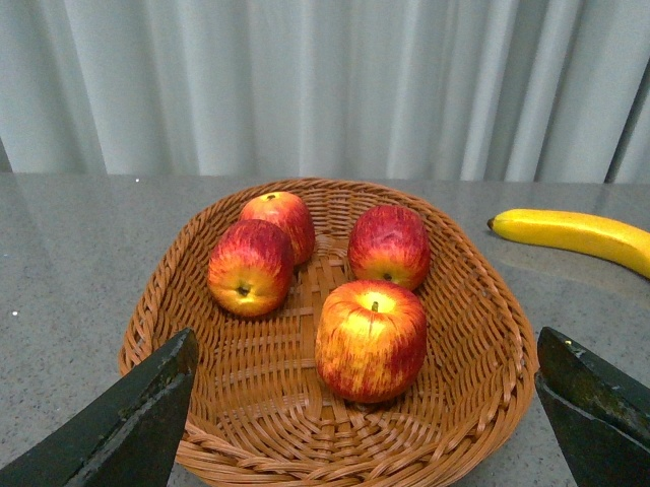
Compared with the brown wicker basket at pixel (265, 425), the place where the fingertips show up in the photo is higher.
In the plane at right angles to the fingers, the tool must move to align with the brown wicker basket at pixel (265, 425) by 0.04 meters left and 0.14 meters down.
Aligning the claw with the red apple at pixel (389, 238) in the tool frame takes 0.04 meters right and 0.08 meters down.
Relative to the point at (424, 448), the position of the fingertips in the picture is higher.
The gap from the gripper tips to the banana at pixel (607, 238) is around 0.44 meters.
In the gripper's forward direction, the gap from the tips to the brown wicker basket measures 0.08 meters.
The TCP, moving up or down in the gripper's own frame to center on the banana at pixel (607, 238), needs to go 0.13 meters down.
